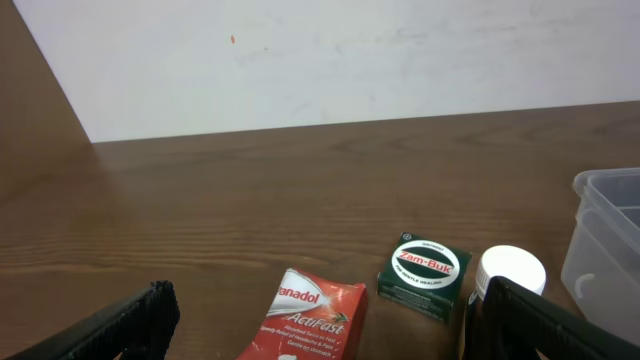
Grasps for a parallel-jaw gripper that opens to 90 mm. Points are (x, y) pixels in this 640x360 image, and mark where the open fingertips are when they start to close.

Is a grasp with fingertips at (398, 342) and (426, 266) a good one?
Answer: No

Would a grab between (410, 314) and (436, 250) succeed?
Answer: Yes

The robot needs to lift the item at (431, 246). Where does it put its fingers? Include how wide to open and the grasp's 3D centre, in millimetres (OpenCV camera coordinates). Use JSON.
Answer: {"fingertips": [[382, 261], [476, 296]], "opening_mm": 84, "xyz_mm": [92, 86, 287]}

